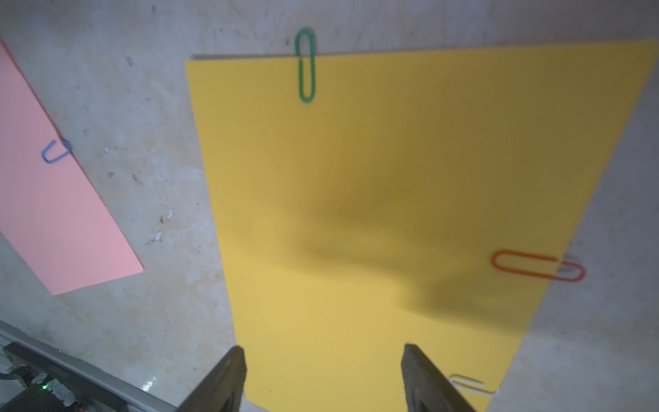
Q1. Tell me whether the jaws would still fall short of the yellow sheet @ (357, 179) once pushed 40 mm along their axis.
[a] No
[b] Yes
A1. a

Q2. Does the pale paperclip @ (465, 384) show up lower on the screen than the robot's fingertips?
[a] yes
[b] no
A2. a

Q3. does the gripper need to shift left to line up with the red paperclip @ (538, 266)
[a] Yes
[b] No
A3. b

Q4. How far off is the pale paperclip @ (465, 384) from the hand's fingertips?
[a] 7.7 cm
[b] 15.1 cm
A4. a

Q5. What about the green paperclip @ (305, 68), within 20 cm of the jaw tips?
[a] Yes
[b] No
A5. a

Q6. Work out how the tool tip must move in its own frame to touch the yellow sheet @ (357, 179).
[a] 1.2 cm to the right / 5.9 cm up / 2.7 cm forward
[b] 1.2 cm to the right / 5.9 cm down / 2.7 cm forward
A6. a

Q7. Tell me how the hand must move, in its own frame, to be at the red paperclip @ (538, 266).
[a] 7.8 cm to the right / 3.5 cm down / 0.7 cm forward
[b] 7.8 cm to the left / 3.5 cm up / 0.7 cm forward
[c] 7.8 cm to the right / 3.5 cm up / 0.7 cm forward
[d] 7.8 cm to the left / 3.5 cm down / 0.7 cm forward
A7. c

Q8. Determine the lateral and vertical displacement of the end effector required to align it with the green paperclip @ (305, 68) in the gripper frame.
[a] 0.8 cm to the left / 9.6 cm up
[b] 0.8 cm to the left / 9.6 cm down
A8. a

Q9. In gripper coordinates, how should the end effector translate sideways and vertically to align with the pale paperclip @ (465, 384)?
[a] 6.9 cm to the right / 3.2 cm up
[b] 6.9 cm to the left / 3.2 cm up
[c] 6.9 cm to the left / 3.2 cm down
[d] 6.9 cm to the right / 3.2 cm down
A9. d

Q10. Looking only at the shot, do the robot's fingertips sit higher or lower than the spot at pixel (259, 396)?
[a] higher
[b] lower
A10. a

